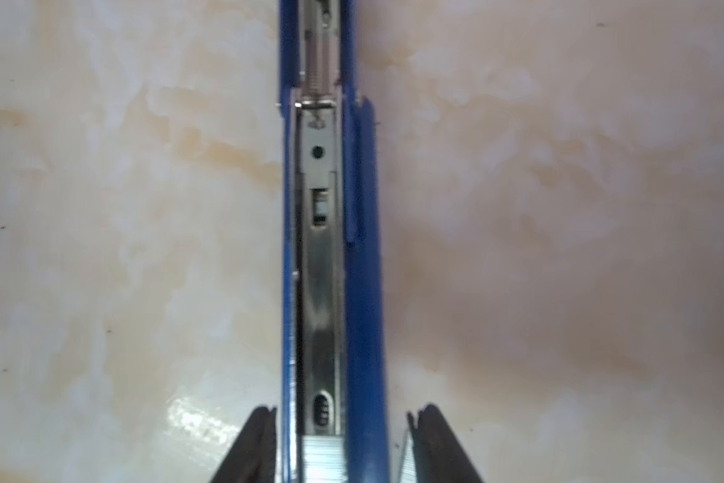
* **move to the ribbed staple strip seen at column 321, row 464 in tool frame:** 0.2 in to the left, 1.2 in down and 0.5 in forward
